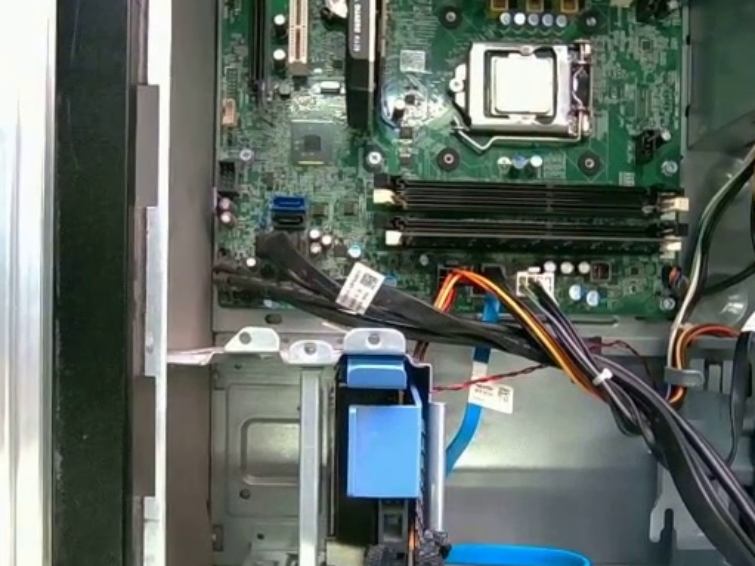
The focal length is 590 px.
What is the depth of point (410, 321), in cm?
24.1
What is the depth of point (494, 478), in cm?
32.6
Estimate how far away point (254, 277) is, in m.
0.265
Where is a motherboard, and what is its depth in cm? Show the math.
Location: (421, 129)
Edge pixels: (217, 149), (680, 149)
Size in pixels = 680 − 217 = 463 px
Actual size ≈ 24.3 cm
Depth = focal length × actual size ÷ size in pixels = 590 × 24.3 ÷ 463 = 31.0 cm
